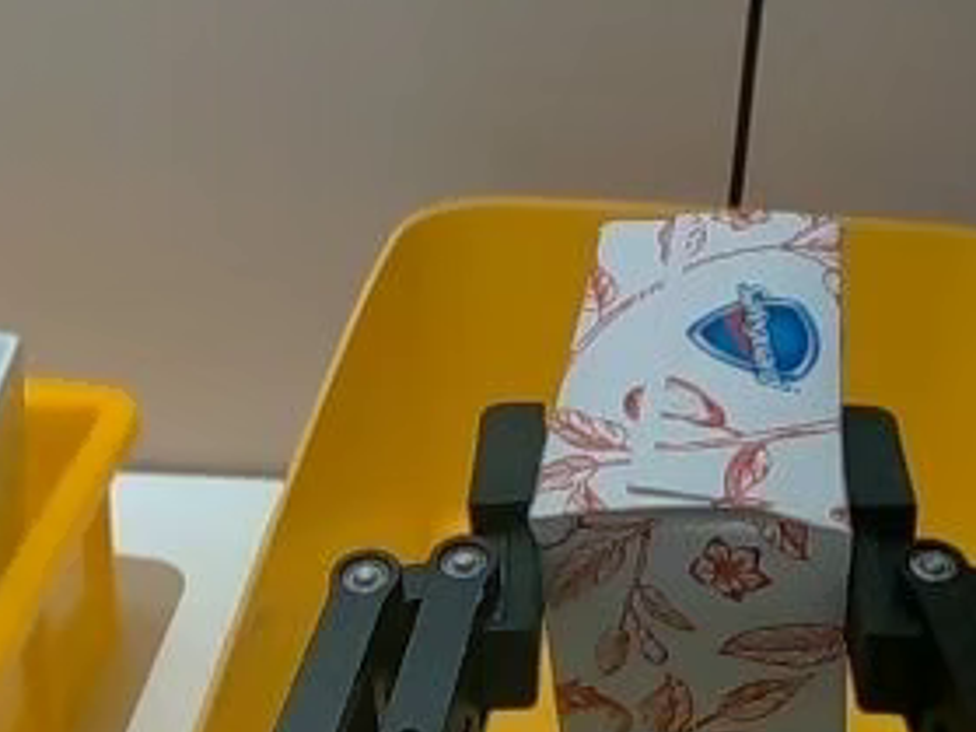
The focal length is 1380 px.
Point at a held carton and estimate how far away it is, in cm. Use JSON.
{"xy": [701, 450], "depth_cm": 15.5}
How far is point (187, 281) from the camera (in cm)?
45.7
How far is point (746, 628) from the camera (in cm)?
15.5
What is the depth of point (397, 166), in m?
0.441
